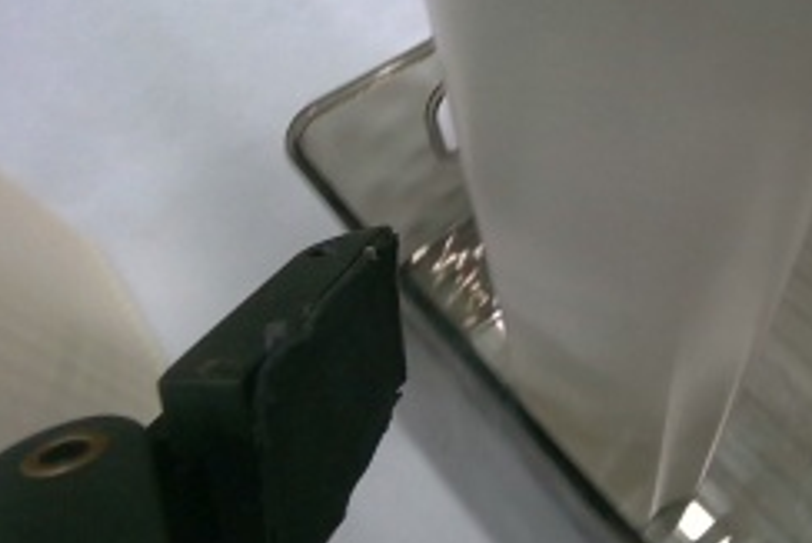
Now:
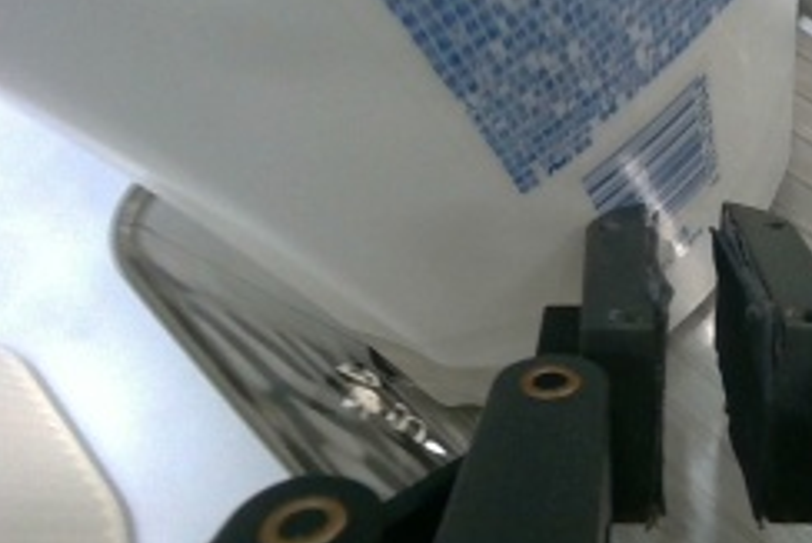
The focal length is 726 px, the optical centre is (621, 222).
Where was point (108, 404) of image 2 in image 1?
[166, 288]
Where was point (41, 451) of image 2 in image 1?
[121, 307]
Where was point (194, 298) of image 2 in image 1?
[339, 185]
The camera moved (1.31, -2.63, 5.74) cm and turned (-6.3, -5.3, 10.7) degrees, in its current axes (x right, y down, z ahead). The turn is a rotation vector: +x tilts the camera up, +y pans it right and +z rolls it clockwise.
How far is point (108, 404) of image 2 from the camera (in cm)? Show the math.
Same point in image 1: (166, 288)
Lens distortion: small
Corrected for the turn = (166, 288) rotated by (6.3, 5.3, -10.7) degrees = (270, 279)
Shift in x = 270 - 108 = 162 px
Pixels from centre = 270 - 621 = -351 px
Depth = (focal length · move right - pixels from centre · move ahead) / shift = (726 · 1.31 - (-351) · 5.74) / 162 = (951.06 - (-2014.74)) / 162 = 2965.8 / 162 = 18.3 cm
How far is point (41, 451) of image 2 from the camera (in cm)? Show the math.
Same point in image 1: (121, 307)
Lens distortion: small
Corrected for the turn = (121, 307) rotated by (6.3, 5.3, -10.7) degrees = (235, 304)
Shift in x = 235 - 41 = 194 px
Pixels from centre = 235 - 621 = -386 px
Depth = (focal length · move right - pixels from centre · move ahead) / shift = (726 · 1.31 - (-386) · 5.74) / 194 = (951.06 - (-2215.64)) / 194 = 3166.7 / 194 = 16.3 cm
